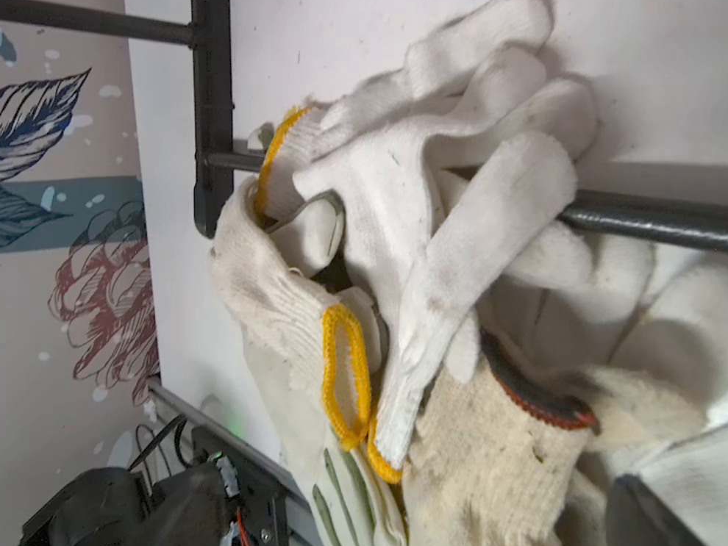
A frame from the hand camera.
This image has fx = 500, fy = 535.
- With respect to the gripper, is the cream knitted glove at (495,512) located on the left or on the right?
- Right.
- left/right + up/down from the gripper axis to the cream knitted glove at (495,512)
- Right by 2.9 cm and down by 7.3 cm.
